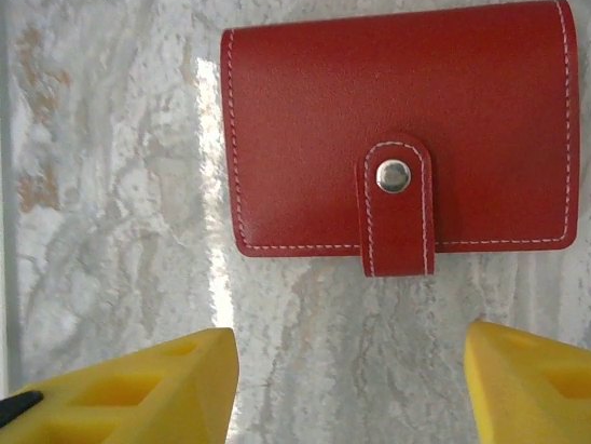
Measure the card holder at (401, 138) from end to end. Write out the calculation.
Physical span ≈ 10.4 cm
Edges: (228, 159), (578, 129)
Span in pixels = √((578 - 228)² + (159 - 129)²) = 351 px
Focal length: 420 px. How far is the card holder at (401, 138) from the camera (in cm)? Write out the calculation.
Depth = focal length × physical span / span in pixels = 420 × 10.4 / 351 = 12.4 cm
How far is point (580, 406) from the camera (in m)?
0.059
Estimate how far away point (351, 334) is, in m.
0.143
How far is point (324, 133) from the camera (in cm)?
12.6
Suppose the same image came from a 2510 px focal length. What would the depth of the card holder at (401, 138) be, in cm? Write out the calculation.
Depth = focal length × physical span / span in pixels = 2510 × 10.4 / 351 = 74.4 cm
